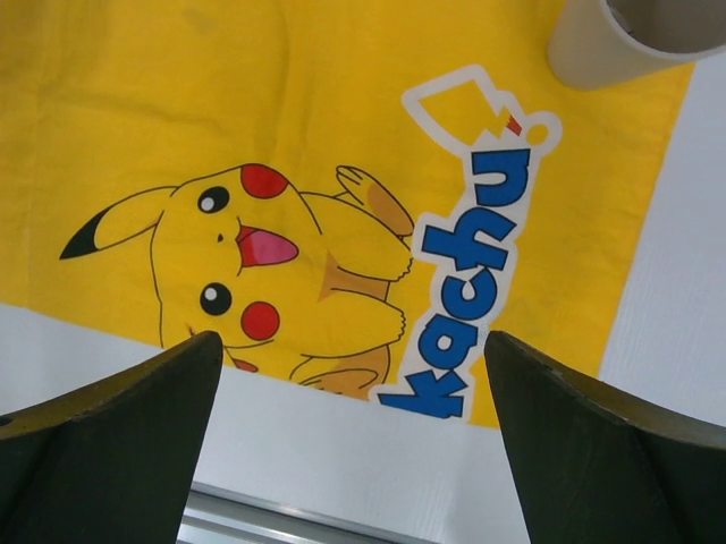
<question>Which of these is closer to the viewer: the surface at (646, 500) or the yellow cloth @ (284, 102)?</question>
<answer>surface at (646, 500)</answer>
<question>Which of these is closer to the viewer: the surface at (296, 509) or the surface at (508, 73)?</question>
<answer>surface at (508, 73)</answer>
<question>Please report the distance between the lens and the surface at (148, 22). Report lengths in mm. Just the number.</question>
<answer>353</answer>
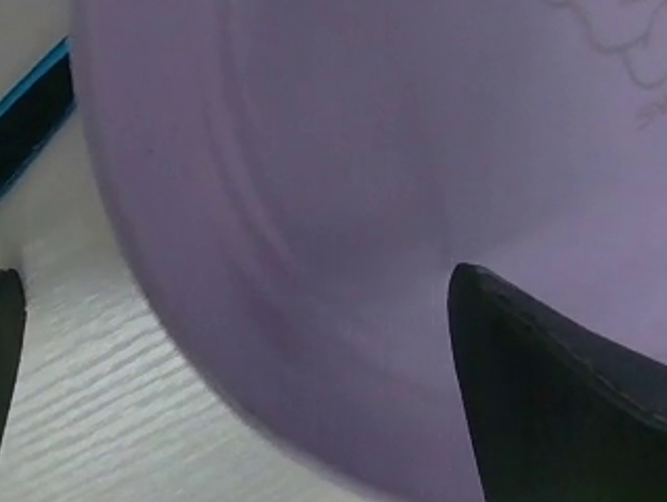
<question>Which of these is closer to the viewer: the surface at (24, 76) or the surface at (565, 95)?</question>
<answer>surface at (24, 76)</answer>
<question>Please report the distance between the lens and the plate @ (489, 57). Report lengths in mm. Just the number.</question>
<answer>152</answer>
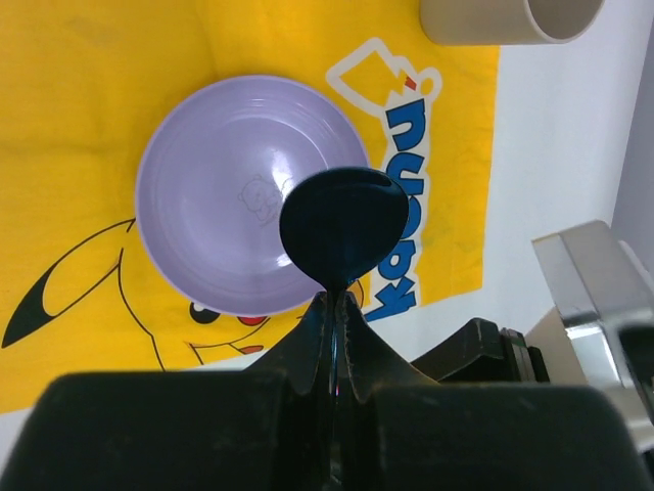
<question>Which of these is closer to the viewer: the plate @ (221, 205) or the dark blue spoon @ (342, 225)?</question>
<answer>dark blue spoon</answer>
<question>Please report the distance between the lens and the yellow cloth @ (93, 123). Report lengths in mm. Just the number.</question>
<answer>282</answer>
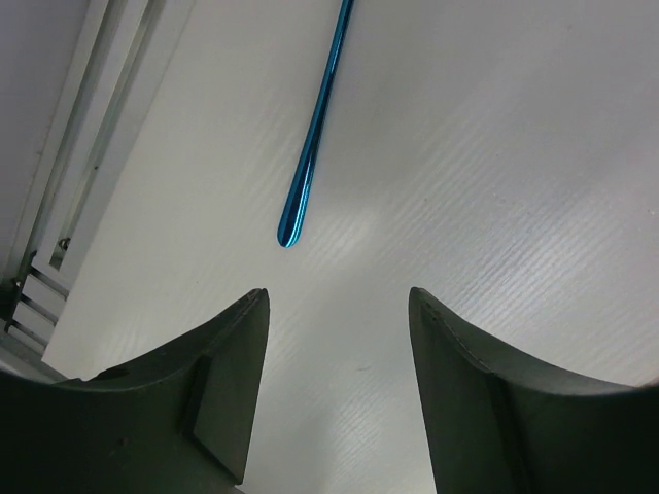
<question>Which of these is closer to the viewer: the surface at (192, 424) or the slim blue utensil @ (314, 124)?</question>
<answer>surface at (192, 424)</answer>
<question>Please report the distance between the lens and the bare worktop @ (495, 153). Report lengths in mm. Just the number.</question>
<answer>176</answer>
